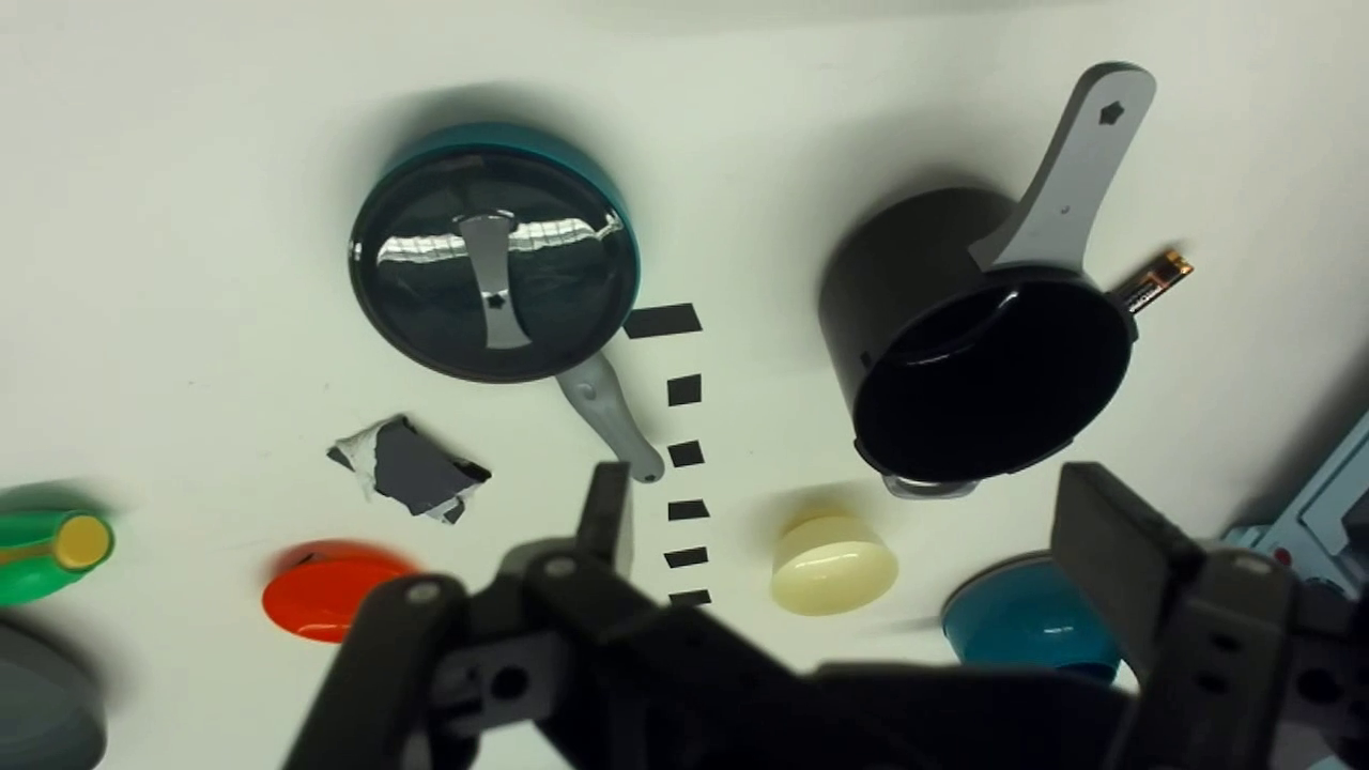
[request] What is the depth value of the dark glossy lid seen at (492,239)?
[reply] 30.6 cm from the camera.
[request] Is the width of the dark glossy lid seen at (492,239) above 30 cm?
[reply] Nope
